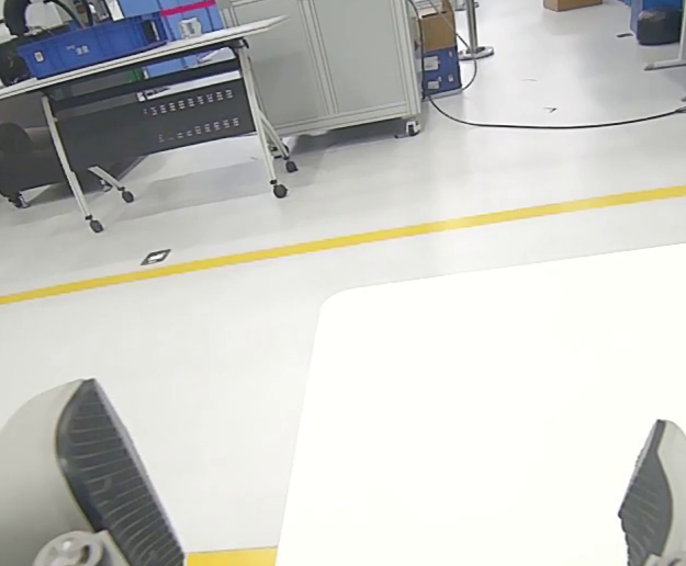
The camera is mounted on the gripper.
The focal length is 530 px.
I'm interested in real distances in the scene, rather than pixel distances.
distance from the spot at pixel (649, 194) to the spot at pixel (340, 223) = 1.2 m
camera range gap the spot at pixel (656, 103) over the spot at pixel (340, 223) = 0.4 m
closer to camera (the spot at pixel (649, 194) vs the spot at pixel (256, 210)) = the spot at pixel (649, 194)
straight-line distance the spot at pixel (600, 89) to the spot at pixel (256, 210) = 2.0 m
range offset the spot at pixel (227, 423) behind the spot at pixel (368, 409) = 1.0 m
the spot at pixel (600, 89) depth from viewpoint = 3.0 m
